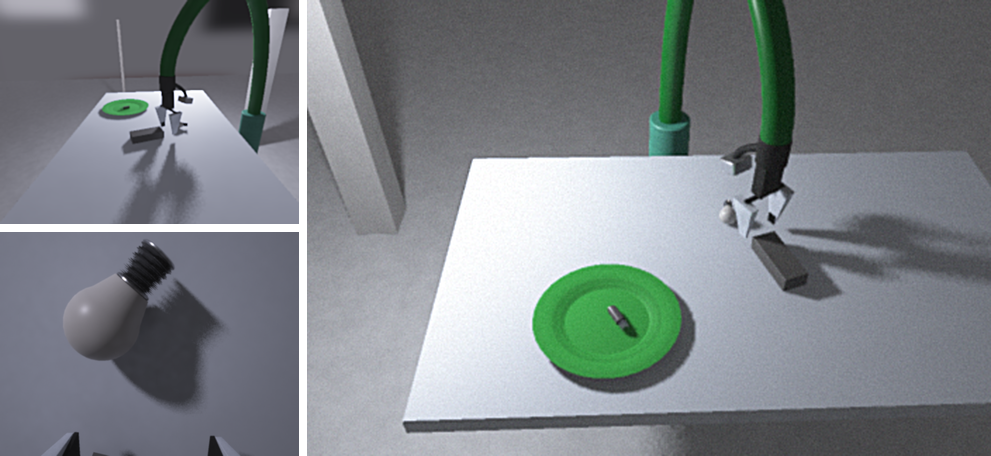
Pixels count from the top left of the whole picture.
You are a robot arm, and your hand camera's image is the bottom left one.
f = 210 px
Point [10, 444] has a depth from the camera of 11.9 cm.
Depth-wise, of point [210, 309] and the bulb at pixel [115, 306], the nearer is the bulb at pixel [115, 306].
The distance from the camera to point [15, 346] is 10.6 cm.
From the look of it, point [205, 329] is 10.4 cm from the camera.
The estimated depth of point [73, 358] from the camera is 10.7 cm.
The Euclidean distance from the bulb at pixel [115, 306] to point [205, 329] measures 5.0 cm.
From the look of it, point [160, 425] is 11.6 cm from the camera.
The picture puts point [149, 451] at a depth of 12.0 cm.
